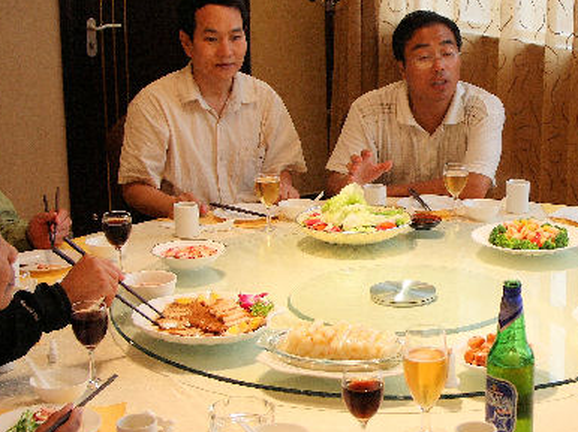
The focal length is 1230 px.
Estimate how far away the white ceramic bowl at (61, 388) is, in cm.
217.2
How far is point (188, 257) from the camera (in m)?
2.900
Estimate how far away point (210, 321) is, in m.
2.314
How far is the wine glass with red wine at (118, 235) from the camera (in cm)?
279.1
